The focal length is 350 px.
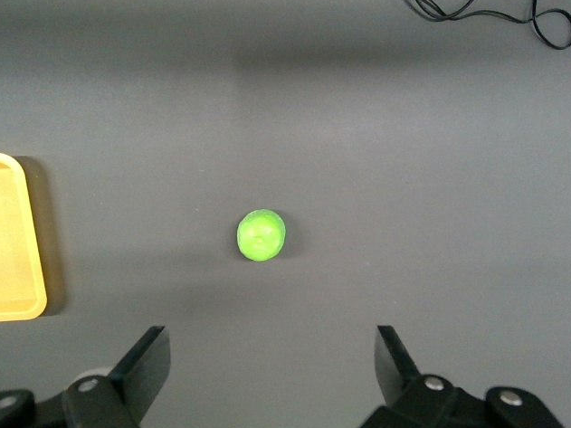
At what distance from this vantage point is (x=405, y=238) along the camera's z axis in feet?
1.895

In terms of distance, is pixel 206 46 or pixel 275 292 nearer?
pixel 206 46

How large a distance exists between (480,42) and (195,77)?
1.444 ft

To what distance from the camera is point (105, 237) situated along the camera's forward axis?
0.569m

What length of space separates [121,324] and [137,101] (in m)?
0.367

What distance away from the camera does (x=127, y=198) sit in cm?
56.0

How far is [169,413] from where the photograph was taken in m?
0.618

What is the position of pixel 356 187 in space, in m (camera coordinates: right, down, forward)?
(0.114, -0.042, 0.564)

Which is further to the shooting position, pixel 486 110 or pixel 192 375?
pixel 192 375

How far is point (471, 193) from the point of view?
568 millimetres

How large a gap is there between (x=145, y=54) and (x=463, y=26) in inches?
19.18

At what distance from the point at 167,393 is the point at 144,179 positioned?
1.229 ft

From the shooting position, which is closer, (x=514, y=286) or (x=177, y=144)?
(x=177, y=144)

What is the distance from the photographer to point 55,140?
545mm

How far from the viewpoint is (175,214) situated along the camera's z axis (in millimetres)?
565

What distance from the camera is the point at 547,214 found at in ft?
1.886

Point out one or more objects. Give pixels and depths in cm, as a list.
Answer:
- apple [261, 235]: 49.8 cm

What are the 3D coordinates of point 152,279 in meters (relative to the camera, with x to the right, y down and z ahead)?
(-0.220, 0.108, 0.581)
